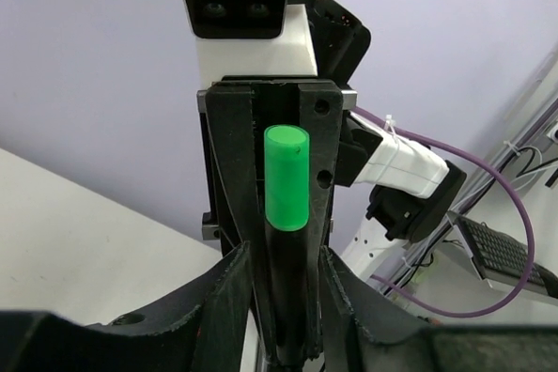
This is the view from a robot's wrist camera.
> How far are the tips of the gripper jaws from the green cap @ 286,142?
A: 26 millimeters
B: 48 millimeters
B
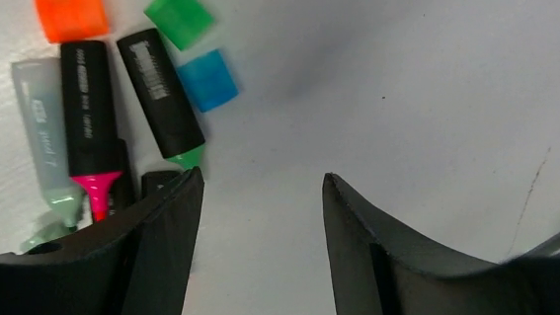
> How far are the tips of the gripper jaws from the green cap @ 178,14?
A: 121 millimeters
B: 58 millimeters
A
